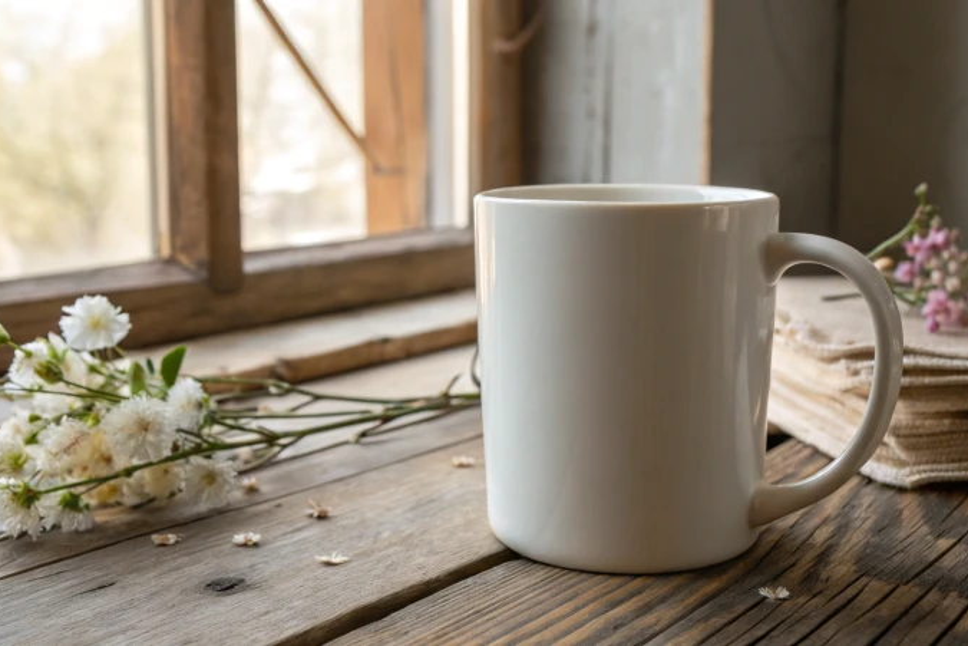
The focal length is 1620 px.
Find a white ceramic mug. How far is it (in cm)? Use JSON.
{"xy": [644, 369], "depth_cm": 41.7}
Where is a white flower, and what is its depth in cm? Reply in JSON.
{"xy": [93, 323], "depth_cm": 47.1}
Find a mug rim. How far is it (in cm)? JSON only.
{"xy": [587, 201], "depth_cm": 43.5}
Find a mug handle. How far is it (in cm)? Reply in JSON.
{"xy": [881, 379], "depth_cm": 42.5}
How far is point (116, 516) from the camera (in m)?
0.475
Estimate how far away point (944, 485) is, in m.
0.497
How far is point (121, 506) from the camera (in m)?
0.482
